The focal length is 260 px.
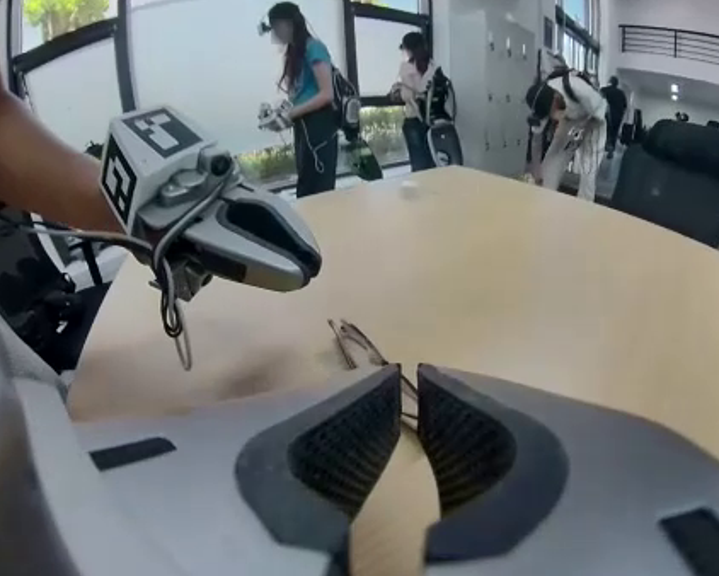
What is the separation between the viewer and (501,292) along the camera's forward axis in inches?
10.94

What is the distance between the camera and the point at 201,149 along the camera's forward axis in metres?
0.179

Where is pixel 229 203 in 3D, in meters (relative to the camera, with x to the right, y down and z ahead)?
(-0.106, -0.064, 0.194)

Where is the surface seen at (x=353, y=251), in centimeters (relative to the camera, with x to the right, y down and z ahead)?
(-1.0, -5.6, 39.6)

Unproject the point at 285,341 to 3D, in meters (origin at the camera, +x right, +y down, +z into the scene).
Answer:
(-0.077, 0.056, 0.273)

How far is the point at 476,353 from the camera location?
0.225 metres

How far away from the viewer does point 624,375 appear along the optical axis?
0.162m

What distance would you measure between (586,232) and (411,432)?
44.0cm

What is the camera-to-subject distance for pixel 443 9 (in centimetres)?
144.3

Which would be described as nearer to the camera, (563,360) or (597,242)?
(563,360)

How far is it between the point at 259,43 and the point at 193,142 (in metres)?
2.183

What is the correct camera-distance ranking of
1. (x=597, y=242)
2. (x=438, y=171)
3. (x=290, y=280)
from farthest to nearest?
(x=438, y=171)
(x=597, y=242)
(x=290, y=280)

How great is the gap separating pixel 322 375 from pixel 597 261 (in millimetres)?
396

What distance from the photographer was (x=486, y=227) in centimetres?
40.3

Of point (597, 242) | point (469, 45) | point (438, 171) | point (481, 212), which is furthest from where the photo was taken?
point (469, 45)

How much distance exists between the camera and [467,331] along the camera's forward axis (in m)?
0.246

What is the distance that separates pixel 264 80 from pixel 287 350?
221.3 centimetres

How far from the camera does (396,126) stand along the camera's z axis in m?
2.210

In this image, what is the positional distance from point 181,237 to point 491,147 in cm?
251.6

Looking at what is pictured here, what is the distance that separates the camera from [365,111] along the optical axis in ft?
6.582

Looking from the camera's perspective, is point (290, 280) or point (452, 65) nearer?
point (290, 280)

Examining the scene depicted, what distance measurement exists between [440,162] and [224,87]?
5.905ft

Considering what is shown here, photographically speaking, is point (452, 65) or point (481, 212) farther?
point (452, 65)
